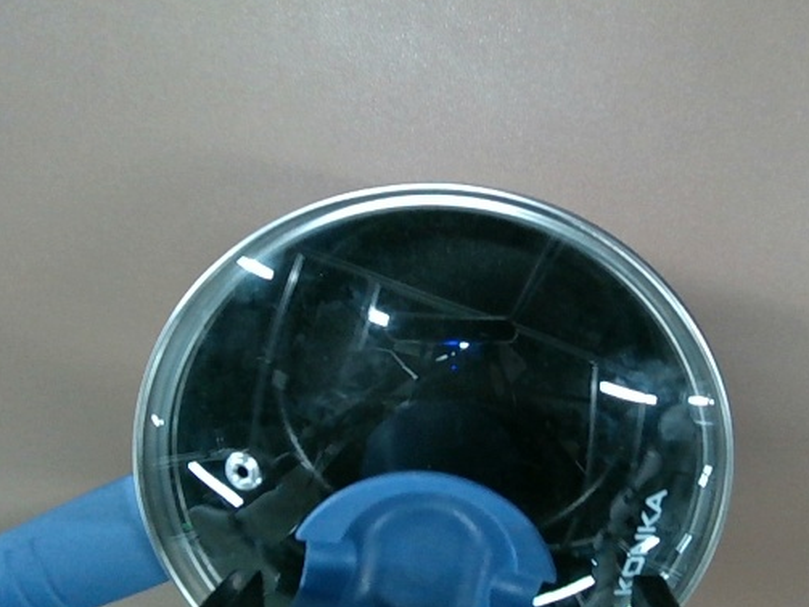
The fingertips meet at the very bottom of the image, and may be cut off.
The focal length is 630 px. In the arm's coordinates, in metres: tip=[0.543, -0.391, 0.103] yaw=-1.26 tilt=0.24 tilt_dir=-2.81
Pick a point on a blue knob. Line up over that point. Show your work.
Blue knob: at (420, 583)
Going straight down, the gripper lands at: (450, 585)
Error right in the image ≈ -0.005 m
Error up in the image ≈ 0.013 m
Image right, in the arm's axes = (cos(yaw), sin(yaw)) = (cos(-1.26), sin(-1.26)) = (0.306, -0.952)
Image up, in the arm's axes = (-sin(yaw), cos(yaw)) = (0.952, 0.306)
Move = error right · image right + error up · image up = -0.005 · (0.306, -0.952) + 0.013 · (0.952, 0.306) = (0.011, 0.009) m
Target = tip + move = (0.543, -0.391) + (0.011, 0.009) = (0.554, -0.382) m
Length of the move = √(0.011² + 0.009²) = 0.014 m
Lined up to begin with (within 0.02 m)? 0.014 < 0.02, so yes
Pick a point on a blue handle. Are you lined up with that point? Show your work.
Blue handle: at (52, 561)
Going straight down, the gripper lands at: (450, 585)
Error right in the image ≈ -0.123 m
Error up in the image ≈ -0.008 m (measured parallel to the ground, though from here the point appears above the landing spot)
Image right, in the arm's axes = (cos(yaw), sin(yaw)) = (cos(-1.26), sin(-1.26)) = (0.306, -0.952)
Image up, in the arm's axes = (-sin(yaw), cos(yaw)) = (0.952, 0.306)
Move = error right · image right + error up · image up = -0.123 · (0.306, -0.952) + (-0.008) · (0.952, 0.306) = (-0.045, 0.115) m
Target = tip + move = (0.543, -0.391) + (-0.045, 0.115) = (0.498, -0.276) m
Length of the move = √((-0.045)² + 0.115²) = 0.123 m
Lined up (within 0.02 m)? 0.123 ≥ 0.02, so no
